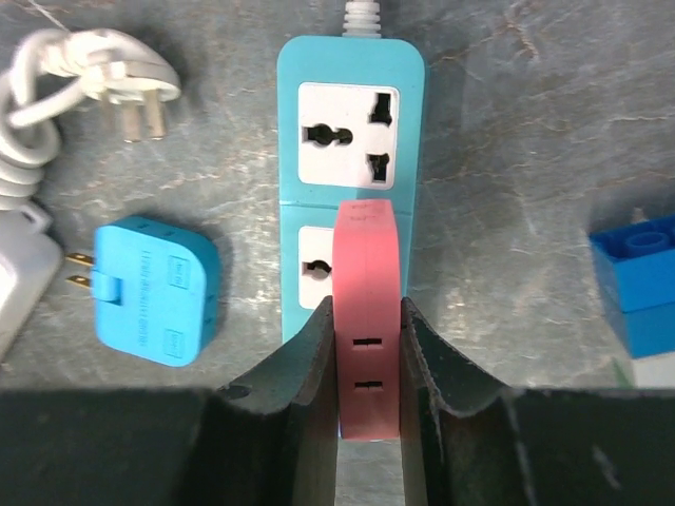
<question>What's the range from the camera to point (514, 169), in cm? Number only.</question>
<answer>17.4</answer>
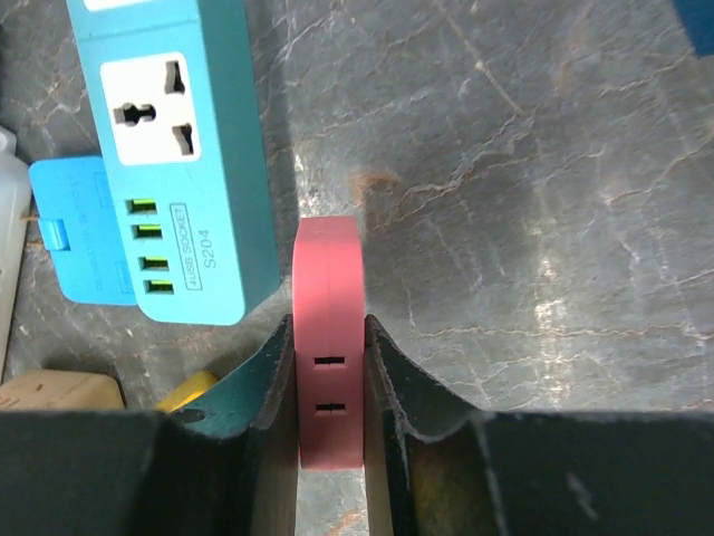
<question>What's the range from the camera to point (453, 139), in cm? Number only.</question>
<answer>16.6</answer>
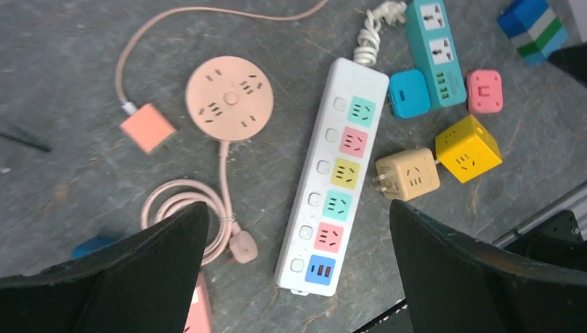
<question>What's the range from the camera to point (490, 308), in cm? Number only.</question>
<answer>6.8</answer>
